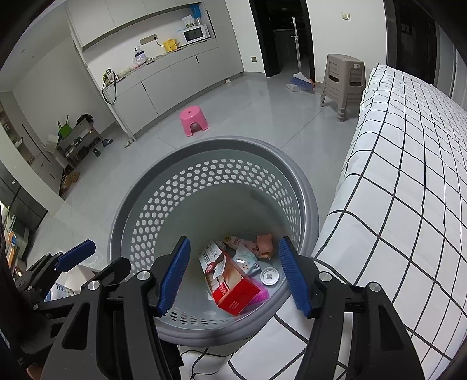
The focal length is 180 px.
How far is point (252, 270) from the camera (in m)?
0.36
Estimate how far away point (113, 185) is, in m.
1.55
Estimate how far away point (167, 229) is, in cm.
31.0
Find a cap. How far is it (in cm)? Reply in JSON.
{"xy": [269, 275], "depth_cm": 35.7}
